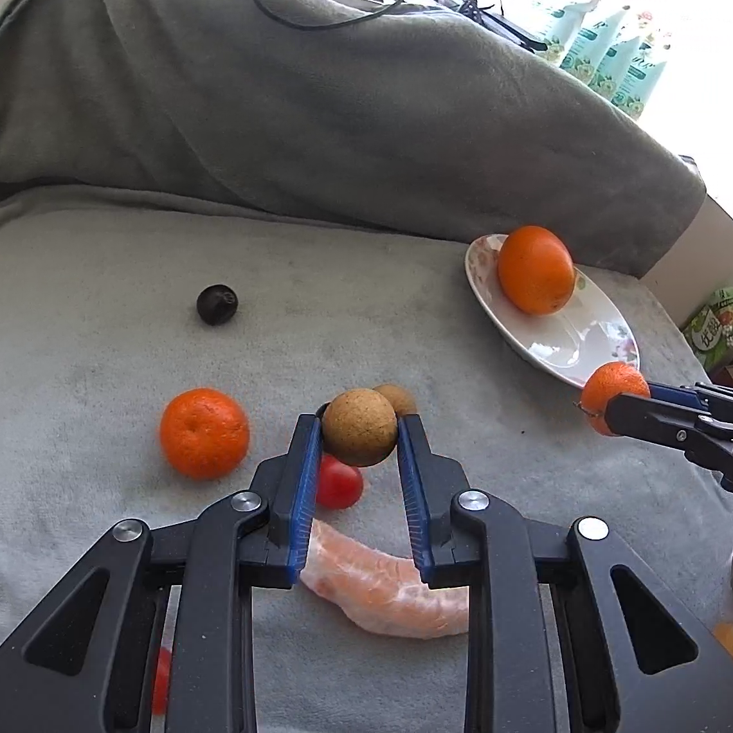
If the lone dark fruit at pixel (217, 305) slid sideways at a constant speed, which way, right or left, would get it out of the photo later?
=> Right.
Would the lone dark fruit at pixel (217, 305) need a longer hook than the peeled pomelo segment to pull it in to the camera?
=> Yes.
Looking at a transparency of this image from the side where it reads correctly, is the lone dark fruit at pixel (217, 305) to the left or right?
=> Left.
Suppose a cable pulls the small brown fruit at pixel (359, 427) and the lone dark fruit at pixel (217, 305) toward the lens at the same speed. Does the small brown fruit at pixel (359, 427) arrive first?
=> Yes.
